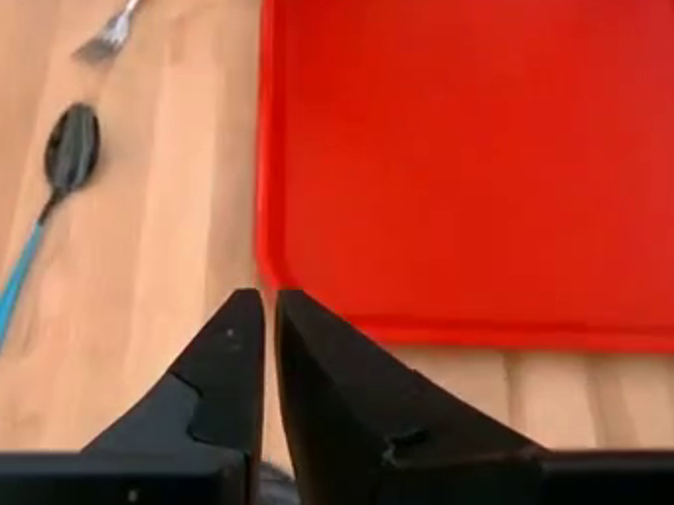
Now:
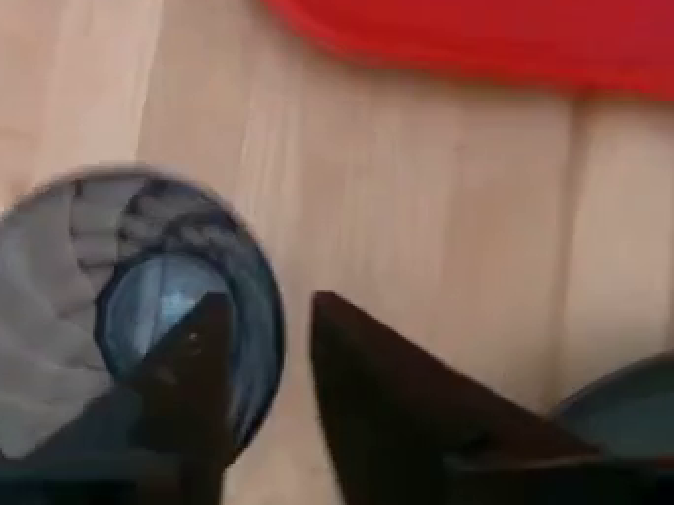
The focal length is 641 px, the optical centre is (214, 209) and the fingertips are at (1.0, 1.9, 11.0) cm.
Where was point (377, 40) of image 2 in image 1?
[361, 322]
